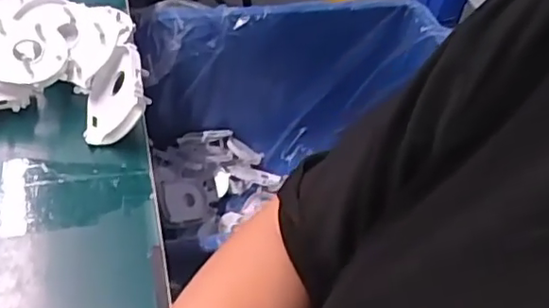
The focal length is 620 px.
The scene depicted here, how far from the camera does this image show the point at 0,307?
1.305 ft

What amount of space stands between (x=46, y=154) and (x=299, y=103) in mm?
555

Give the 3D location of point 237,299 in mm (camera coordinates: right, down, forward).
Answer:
(-21, 80, 344)

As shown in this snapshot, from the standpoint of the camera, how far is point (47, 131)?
540 mm

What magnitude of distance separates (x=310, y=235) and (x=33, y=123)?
303 millimetres

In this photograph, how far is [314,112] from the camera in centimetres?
100.7

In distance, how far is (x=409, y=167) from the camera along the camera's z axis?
0.298 meters

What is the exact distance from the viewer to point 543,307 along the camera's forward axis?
221 mm

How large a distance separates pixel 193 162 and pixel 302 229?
2.021 feet

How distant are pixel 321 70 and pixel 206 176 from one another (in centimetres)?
24.5

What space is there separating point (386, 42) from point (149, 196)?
0.566m

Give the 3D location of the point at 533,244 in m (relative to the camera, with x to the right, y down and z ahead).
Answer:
(0.090, 0.031, 0.226)

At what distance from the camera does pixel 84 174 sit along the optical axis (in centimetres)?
47.5

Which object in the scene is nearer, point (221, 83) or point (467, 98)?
point (467, 98)

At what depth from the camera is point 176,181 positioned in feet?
3.095

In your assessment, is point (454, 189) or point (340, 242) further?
point (340, 242)

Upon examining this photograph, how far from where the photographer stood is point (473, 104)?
0.270 m

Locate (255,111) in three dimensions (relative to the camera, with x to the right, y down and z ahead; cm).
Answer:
(-3.1, -6.8, 98.8)

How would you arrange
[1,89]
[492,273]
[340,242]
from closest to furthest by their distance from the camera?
[492,273], [340,242], [1,89]

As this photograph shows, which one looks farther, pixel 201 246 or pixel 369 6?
pixel 369 6

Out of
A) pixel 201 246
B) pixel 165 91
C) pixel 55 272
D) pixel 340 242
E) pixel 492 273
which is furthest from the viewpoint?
pixel 165 91

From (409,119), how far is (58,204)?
27.8 cm

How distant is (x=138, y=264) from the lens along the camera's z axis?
17.23 inches
